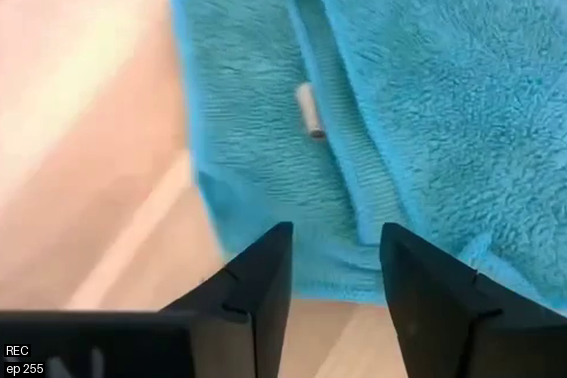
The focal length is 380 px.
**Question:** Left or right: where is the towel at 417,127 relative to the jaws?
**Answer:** right

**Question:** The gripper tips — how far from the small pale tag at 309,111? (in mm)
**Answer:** roughly 56 mm

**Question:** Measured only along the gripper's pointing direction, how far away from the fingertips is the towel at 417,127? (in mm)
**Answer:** roughly 43 mm

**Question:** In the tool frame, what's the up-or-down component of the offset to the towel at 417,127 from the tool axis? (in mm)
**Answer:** 25 mm up

